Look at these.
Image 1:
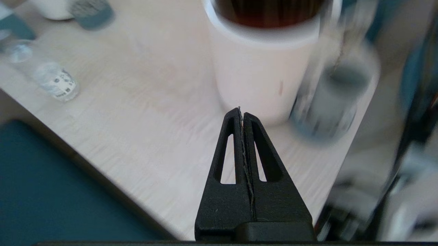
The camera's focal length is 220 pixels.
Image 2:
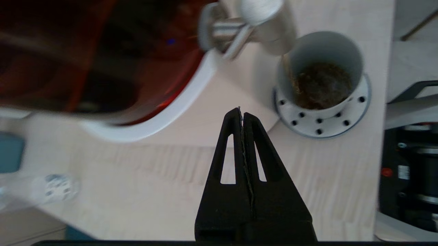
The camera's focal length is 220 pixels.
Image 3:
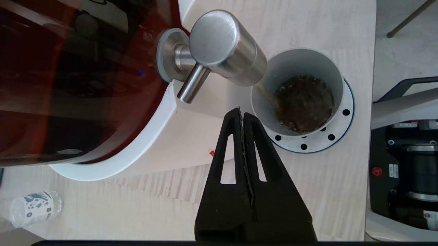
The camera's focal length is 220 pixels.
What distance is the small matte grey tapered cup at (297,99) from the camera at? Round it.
About 25 centimeters
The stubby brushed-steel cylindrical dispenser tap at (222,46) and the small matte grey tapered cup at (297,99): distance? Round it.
About 18 centimeters
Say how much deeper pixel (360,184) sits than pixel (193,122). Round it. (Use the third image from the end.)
About 39 centimeters
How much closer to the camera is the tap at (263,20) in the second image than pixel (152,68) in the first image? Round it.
52 centimeters
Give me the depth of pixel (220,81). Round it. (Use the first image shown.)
About 44 centimeters
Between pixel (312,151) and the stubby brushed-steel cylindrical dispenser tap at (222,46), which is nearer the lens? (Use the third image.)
The stubby brushed-steel cylindrical dispenser tap at (222,46)
